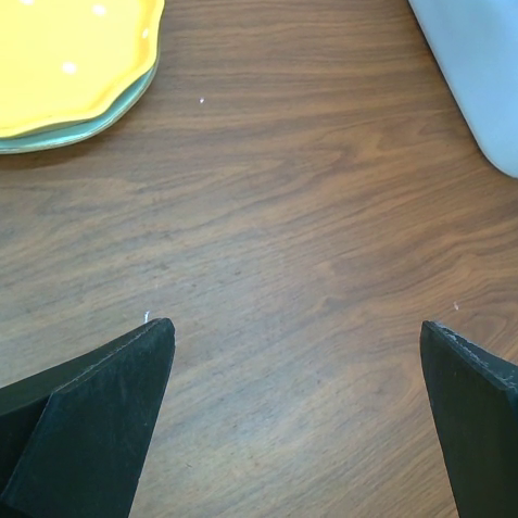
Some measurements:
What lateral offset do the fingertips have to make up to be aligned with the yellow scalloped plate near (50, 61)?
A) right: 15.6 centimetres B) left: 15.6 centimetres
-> B) left: 15.6 centimetres
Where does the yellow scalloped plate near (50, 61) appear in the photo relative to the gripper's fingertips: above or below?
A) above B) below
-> A) above
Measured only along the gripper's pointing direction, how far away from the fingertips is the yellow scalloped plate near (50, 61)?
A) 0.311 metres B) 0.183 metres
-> B) 0.183 metres
